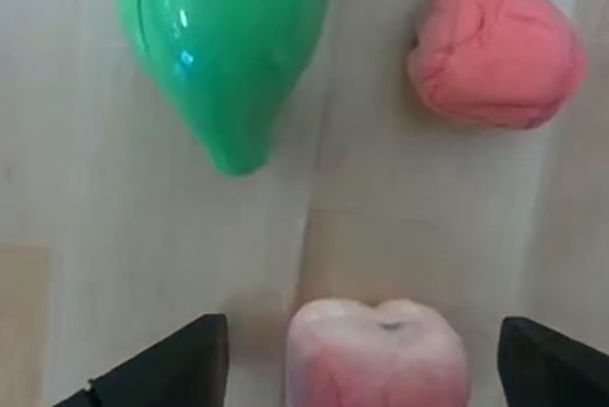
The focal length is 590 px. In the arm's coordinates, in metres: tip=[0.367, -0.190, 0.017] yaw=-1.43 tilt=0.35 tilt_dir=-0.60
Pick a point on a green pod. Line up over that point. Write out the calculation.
Green pod: at (228, 15)
Where the gripper would land: (366, 343)
Gap right in the image ≈ -0.027 m
Gap up in the image ≈ 0.052 m
Image right, in the arm's axes = (cos(yaw), sin(yaw)) = (cos(-1.43), sin(-1.43)) = (0.140, -0.990)
Image up, in the arm's axes = (-sin(yaw), cos(yaw)) = (0.990, 0.140)
Move = gap right × image right + gap up × image up = -0.027 × (0.140, -0.990) + 0.052 × (0.990, 0.140) = (0.048, 0.034) m
Goal = tip + move = (0.367, -0.190) + (0.048, 0.034) = (0.415, -0.156) m
Length of the move = √(0.048² + 0.034²) = 0.059 m
Lined up to begin with (within 0.02 m)? 0.059 ≥ 0.02, so no
